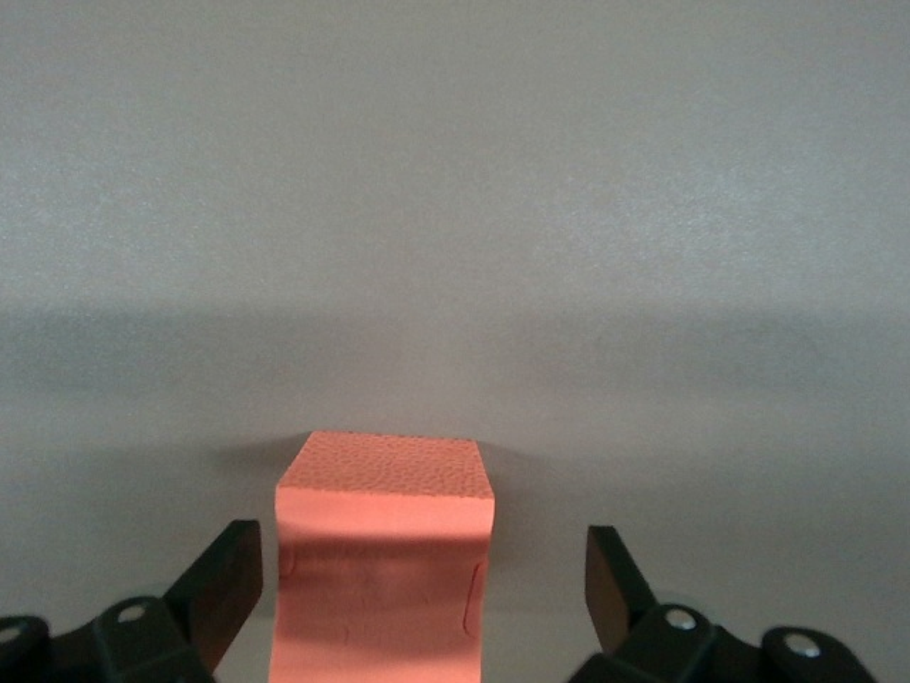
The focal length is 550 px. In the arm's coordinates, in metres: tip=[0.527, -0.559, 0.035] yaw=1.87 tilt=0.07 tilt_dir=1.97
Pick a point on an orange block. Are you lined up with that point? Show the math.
Orange block: at (384, 548)
Where the gripper would land: (424, 556)
Error right in the picture ≈ -0.010 m
Error up in the picture ≈ 0.011 m
Picture right, in the arm's axes = (cos(yaw), sin(yaw)) = (cos(1.87), sin(1.87)) = (-0.295, 0.956)
Picture up, in the arm's axes = (-sin(yaw), cos(yaw)) = (-0.956, -0.295)
Move = error right × picture right + error up × picture up = -0.010 × (-0.295, 0.956) + 0.011 × (-0.956, -0.295) = (-0.008, -0.013) m
New position = tip + move = (0.527, -0.559) + (-0.008, -0.013) = (0.519, -0.572) m
Distance to move = √((-0.008)² + (-0.013)²) = 0.015 m
Lined up (within 0.02 m)? 0.015 < 0.02, so yes
